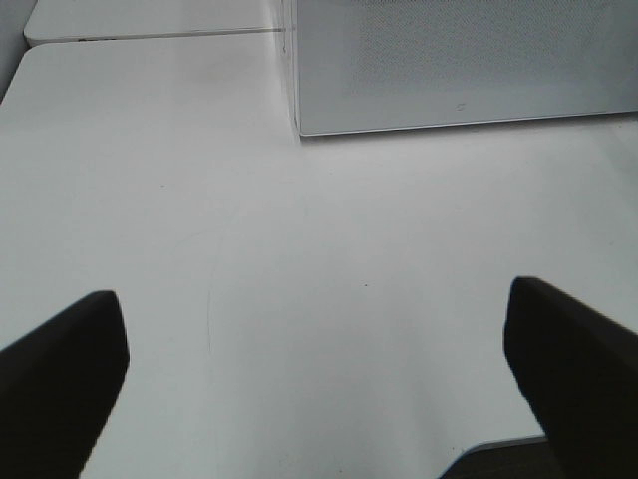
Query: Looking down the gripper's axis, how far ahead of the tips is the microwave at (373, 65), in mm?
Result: 407 mm
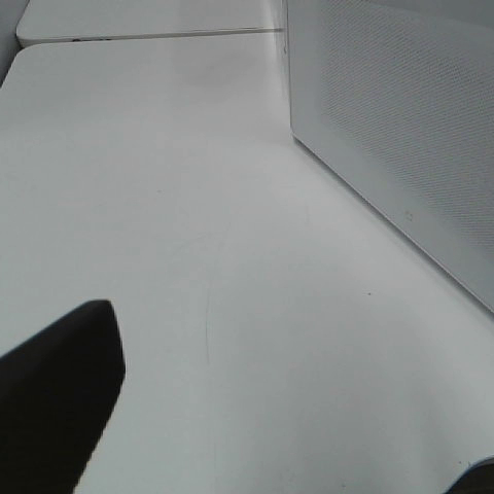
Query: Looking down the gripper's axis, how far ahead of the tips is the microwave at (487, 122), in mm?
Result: 222 mm
